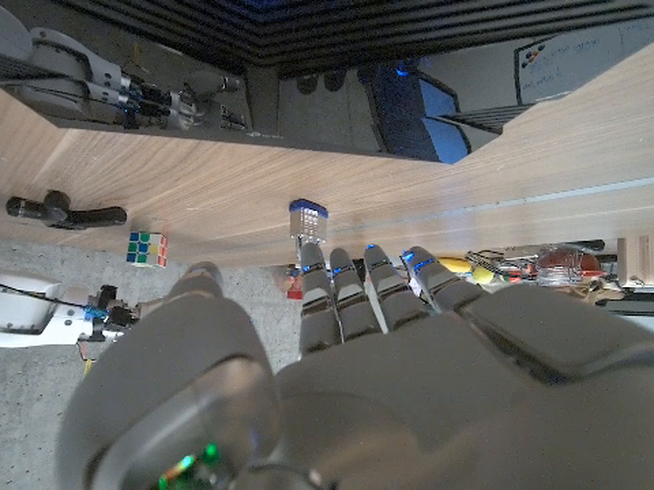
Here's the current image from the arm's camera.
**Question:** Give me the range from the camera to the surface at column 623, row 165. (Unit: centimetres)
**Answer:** ~27.1 cm

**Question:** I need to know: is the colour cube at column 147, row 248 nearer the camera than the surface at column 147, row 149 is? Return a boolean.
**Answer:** False

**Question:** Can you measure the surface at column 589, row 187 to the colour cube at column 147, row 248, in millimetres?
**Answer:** ~640 mm

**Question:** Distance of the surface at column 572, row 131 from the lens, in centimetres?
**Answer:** ~22.2 cm

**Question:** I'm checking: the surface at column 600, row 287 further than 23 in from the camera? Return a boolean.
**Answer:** True

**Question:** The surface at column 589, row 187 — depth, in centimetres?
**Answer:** ~31.4 cm

